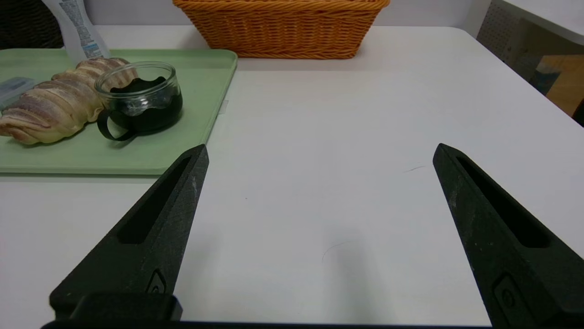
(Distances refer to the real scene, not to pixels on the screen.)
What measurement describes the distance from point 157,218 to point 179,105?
260mm

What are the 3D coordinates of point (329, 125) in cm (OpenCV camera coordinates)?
(3.8, -4.4, 32.1)

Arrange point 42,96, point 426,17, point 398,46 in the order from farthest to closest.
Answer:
1. point 426,17
2. point 398,46
3. point 42,96

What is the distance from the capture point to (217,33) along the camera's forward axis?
42.1 cm

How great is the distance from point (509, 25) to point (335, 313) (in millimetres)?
949

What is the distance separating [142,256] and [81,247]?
0.620 ft

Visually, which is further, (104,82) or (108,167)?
(104,82)

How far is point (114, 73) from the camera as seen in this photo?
310mm

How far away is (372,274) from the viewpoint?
0.640 feet

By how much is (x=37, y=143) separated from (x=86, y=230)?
0.476ft

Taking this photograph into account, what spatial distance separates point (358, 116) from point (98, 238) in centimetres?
27.0

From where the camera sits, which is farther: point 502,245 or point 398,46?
point 398,46

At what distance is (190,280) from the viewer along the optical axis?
0.635ft

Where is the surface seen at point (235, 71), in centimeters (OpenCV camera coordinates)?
(-8.4, -13.4, 41.8)

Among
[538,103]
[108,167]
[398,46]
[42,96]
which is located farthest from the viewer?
[398,46]

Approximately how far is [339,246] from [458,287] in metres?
0.08

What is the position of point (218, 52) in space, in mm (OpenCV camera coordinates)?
(-113, -170, 442)

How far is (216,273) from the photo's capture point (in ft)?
0.65

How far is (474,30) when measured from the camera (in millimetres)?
570

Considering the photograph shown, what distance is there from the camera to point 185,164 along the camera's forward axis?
10.5 cm

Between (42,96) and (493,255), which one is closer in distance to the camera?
(493,255)

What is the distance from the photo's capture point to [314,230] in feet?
0.73

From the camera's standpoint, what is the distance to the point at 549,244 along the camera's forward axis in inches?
2.84
